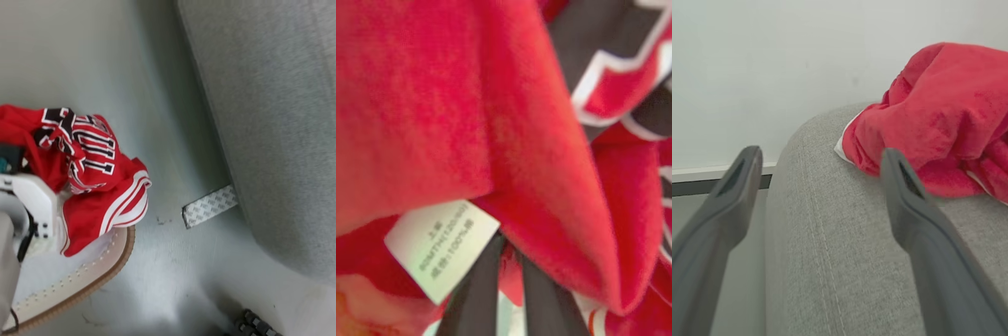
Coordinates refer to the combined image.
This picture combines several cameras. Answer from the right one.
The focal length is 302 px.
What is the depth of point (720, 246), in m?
0.076
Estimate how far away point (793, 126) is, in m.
0.605
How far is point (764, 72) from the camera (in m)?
0.531
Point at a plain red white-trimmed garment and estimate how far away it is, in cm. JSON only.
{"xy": [980, 124], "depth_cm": 14.7}
